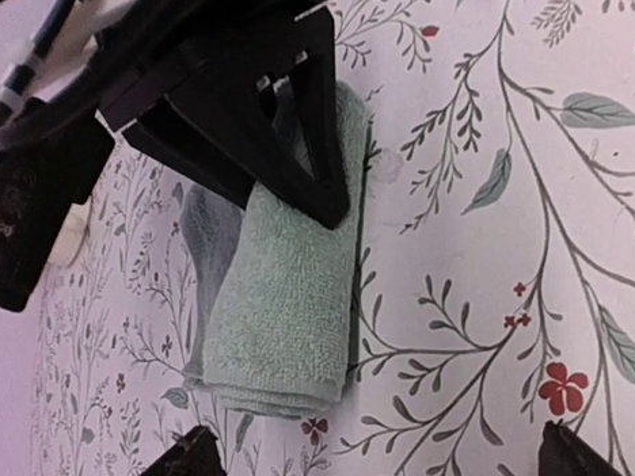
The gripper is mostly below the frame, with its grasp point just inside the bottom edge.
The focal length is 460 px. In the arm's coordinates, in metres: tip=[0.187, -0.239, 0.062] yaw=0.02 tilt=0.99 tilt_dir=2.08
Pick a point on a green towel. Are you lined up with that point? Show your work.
Green towel: pixel (276, 351)
Where the gripper would land if it went straight down: (485, 433)
Error right in the image ~ -0.051 m
Error up in the image ~ 0.027 m
Image right, in the arm's axes = (cos(yaw), sin(yaw)) = (cos(0.02), sin(0.02)) = (1.000, 0.020)
Image up, in the arm's axes = (-sin(yaw), cos(yaw)) = (-0.020, 1.000)
Move = error right * image right + error up * image up = -0.051 * (1.000, 0.020) + 0.027 * (-0.020, 1.000) = (-0.052, 0.026) m
Goal = tip + move = (0.187, -0.239) + (-0.052, 0.026) = (0.135, -0.213) m
Distance to move = sqrt((-0.052)**2 + 0.026**2) = 0.058 m
Lined up (within 0.02 m)? 0.058 >= 0.02, so no
